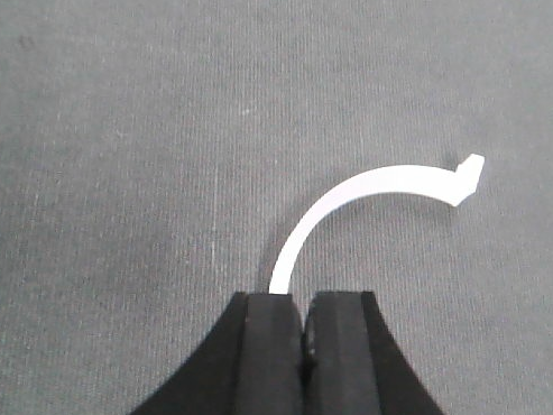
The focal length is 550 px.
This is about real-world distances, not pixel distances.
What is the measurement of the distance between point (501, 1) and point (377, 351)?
37.3 centimetres

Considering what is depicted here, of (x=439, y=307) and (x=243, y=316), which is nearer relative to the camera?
(x=243, y=316)

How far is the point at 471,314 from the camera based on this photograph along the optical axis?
1.056 ft

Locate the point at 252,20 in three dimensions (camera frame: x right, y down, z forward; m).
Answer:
(-0.015, -0.118, 0.346)

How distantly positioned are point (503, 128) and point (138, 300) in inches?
9.82

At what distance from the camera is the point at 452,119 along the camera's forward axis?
13.90 inches

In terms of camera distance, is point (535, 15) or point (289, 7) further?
point (535, 15)

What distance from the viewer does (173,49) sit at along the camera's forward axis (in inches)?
13.03

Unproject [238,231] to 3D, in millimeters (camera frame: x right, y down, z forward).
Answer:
(-21, 13, 308)

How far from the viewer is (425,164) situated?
340mm

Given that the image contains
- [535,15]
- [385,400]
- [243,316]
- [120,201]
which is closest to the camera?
[385,400]

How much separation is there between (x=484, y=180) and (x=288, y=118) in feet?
0.423

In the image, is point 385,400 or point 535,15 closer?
point 385,400

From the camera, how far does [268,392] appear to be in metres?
0.080

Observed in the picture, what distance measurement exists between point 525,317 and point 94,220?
24.9cm

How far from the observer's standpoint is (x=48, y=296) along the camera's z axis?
28.2 cm

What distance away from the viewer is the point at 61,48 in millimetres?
318

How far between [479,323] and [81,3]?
298mm

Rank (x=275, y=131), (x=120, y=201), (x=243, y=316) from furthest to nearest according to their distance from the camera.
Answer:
(x=275, y=131), (x=120, y=201), (x=243, y=316)

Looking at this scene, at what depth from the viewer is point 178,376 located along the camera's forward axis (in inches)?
3.29

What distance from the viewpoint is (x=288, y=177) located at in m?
0.322

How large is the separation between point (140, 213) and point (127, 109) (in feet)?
0.204

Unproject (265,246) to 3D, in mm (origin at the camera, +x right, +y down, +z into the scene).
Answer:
(-6, 21, 308)
